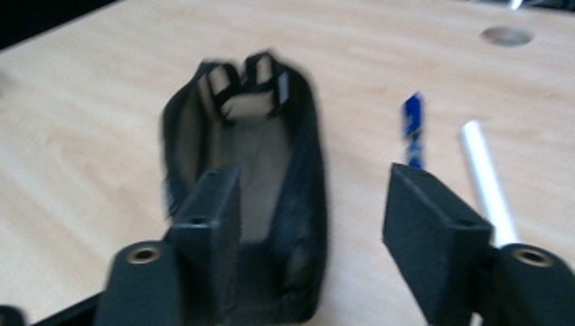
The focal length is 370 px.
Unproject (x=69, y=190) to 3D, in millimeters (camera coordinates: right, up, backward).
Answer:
(-173, -21, -283)

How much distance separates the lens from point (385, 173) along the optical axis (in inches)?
10.77

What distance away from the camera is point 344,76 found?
0.378 meters

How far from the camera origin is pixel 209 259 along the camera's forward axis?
0.236 ft

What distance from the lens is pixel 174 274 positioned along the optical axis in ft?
0.206

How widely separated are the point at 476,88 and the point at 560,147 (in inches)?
3.62

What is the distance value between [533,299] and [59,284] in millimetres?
250

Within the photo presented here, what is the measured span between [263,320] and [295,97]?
0.158m

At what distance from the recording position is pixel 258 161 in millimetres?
293

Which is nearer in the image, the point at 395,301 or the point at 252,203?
the point at 395,301

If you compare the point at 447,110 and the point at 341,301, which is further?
the point at 447,110

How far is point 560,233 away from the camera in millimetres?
226

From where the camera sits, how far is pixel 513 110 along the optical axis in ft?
1.045

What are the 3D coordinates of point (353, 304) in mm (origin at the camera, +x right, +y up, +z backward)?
(36, -79, -201)

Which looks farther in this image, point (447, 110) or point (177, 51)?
point (177, 51)

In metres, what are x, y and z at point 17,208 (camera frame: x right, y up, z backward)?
(-0.208, -0.035, -0.273)

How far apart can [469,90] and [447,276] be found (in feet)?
1.039

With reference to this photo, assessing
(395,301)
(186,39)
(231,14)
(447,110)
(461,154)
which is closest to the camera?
(395,301)

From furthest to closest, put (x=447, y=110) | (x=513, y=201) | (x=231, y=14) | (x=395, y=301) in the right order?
(x=231, y=14) → (x=447, y=110) → (x=513, y=201) → (x=395, y=301)

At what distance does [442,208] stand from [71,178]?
30.1 centimetres

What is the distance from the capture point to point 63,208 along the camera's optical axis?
0.269 m

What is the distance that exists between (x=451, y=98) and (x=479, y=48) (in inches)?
4.31

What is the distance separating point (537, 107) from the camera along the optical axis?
12.60 inches
